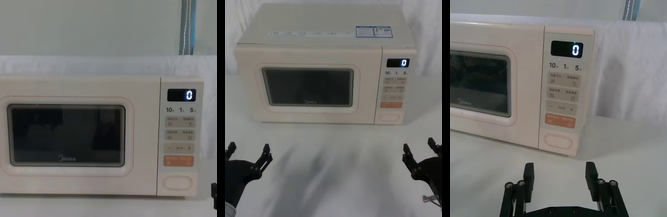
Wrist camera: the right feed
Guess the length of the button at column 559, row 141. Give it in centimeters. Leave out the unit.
5.9

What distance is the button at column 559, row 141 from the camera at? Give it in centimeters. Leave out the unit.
35.9

